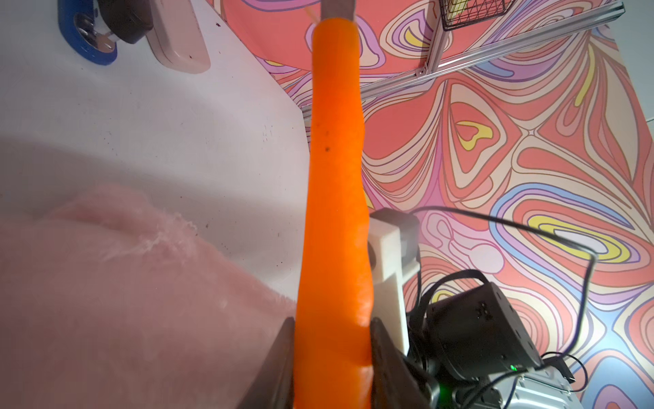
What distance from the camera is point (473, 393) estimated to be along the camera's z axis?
0.201 meters

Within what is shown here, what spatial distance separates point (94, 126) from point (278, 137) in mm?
387

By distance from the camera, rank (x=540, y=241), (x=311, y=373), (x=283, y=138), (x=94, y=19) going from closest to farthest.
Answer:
(x=311, y=373) < (x=94, y=19) < (x=283, y=138) < (x=540, y=241)

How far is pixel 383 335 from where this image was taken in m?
0.069

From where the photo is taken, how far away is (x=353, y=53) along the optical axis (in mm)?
89

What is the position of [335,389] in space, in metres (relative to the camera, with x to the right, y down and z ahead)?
(0.002, 0.047, 0.062)

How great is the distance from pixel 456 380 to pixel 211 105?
1.415 feet

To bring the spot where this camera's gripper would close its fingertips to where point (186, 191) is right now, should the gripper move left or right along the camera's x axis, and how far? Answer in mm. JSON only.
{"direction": "left", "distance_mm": 167}

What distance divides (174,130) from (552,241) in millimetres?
924

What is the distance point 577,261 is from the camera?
0.631 m

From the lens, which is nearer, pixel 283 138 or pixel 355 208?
pixel 355 208

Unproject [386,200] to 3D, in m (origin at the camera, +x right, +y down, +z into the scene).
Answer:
(0.198, -0.001, 0.775)

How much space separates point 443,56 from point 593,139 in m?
0.469

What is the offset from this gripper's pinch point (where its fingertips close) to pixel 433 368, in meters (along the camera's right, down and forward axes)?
(0.092, 0.087, 0.104)

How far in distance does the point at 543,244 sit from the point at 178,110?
2.992 ft

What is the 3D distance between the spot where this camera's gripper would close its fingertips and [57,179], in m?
0.213

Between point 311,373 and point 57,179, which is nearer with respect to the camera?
point 311,373

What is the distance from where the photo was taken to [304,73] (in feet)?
2.159

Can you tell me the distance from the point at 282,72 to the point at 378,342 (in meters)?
0.688

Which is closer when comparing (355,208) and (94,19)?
(355,208)

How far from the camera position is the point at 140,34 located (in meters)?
0.192

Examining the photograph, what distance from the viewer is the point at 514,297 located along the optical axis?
26.31 inches

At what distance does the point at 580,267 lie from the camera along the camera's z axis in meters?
0.629

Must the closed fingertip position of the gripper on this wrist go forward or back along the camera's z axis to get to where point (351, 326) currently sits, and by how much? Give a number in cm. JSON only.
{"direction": "back", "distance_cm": 2.7}

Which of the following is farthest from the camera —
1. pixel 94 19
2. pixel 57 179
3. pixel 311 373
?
pixel 94 19

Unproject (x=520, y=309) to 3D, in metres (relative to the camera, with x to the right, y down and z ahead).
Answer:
(0.558, 0.297, 0.663)

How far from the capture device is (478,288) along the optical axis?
192 mm
